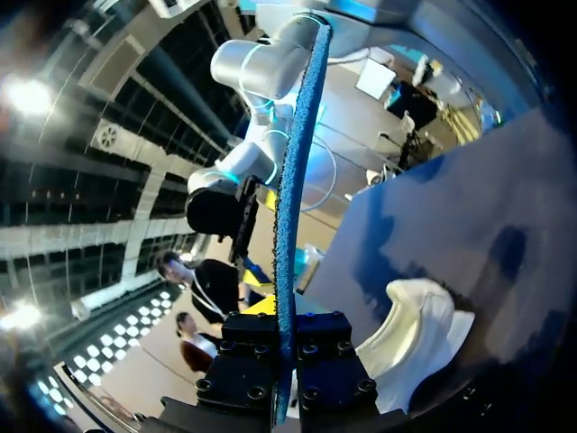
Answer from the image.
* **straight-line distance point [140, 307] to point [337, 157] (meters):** 5.80
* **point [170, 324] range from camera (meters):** 1.81
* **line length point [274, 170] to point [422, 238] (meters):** 0.37
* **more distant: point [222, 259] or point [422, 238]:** point [222, 259]
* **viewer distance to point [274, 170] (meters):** 0.46
